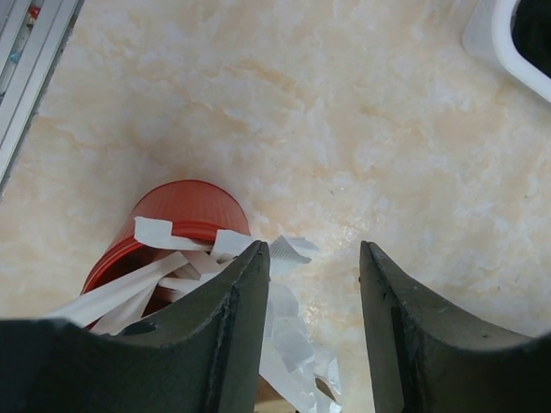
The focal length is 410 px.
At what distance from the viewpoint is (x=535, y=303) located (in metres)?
0.46

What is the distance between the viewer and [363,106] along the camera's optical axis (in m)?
0.37

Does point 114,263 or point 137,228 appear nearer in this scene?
point 137,228

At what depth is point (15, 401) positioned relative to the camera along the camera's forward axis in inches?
1.26

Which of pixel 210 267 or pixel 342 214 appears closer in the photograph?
pixel 210 267

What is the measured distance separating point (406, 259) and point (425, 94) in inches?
6.58

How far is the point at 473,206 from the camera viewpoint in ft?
1.35

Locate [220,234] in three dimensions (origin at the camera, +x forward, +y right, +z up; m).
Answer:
(0.167, -0.022, -0.012)

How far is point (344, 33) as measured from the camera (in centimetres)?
34.9

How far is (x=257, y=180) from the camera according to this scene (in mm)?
367

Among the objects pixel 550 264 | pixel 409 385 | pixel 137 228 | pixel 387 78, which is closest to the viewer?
pixel 409 385

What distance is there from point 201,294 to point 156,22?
0.29m

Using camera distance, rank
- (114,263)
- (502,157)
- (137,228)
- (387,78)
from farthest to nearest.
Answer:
(502,157) → (387,78) → (114,263) → (137,228)

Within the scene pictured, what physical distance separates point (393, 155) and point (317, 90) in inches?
3.84

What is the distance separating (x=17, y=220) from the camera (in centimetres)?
34.4

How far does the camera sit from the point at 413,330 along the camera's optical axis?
0.237ft

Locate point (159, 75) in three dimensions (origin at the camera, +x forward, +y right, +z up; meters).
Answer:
(0.334, -0.093, 0.106)

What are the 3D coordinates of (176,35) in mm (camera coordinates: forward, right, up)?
(329, -79, 137)

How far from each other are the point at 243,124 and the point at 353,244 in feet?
0.52

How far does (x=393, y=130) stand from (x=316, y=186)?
9.1 centimetres

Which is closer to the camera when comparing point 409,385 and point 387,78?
point 409,385

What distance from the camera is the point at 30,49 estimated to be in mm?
342

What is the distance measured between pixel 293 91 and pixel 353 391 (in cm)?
32.5
